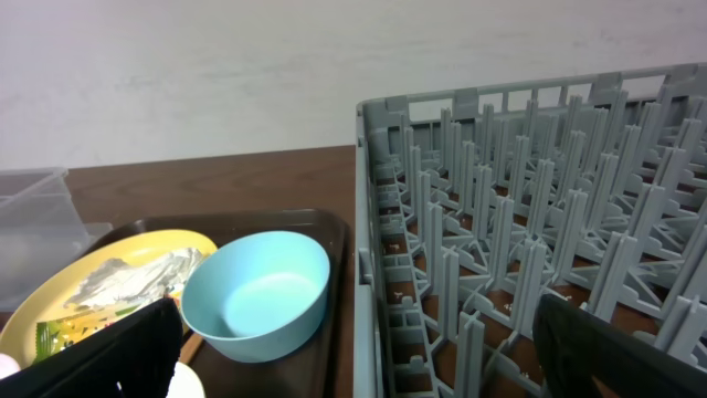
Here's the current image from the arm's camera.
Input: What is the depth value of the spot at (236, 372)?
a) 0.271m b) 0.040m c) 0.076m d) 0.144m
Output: a
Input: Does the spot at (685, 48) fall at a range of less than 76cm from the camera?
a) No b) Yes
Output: b
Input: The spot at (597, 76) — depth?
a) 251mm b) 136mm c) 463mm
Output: c
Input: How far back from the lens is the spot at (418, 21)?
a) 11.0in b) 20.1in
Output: b
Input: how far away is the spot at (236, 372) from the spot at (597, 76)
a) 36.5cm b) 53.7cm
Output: b
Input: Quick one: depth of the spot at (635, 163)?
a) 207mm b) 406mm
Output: b
